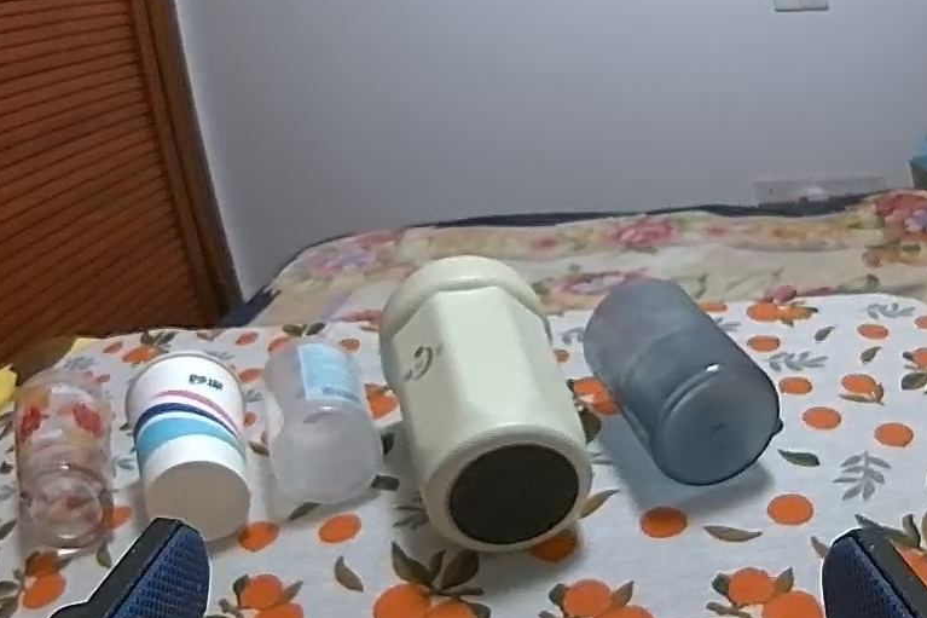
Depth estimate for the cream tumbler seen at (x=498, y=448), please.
27.4 centimetres.

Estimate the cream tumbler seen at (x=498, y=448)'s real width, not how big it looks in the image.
6.8 centimetres.

